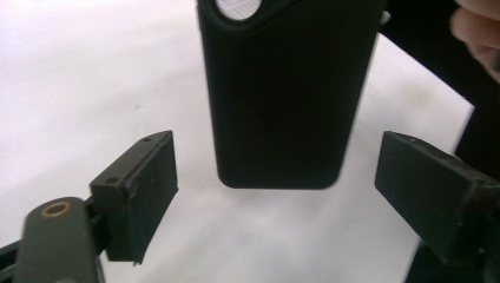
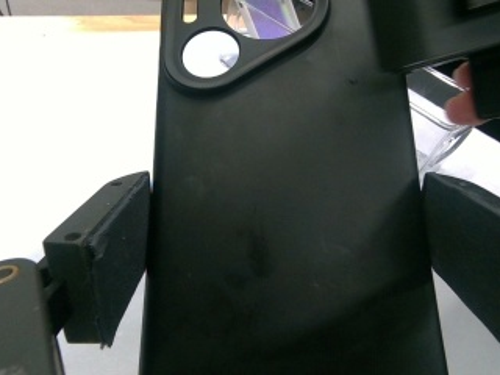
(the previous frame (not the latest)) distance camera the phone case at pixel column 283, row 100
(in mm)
127 mm

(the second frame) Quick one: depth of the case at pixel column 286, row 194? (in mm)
95 mm

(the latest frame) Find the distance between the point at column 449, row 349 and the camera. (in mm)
193 mm

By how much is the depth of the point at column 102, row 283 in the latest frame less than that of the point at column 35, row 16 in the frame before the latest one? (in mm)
153 mm

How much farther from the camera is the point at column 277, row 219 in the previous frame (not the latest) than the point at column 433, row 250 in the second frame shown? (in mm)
109 mm

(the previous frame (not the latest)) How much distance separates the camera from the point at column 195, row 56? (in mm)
261 mm

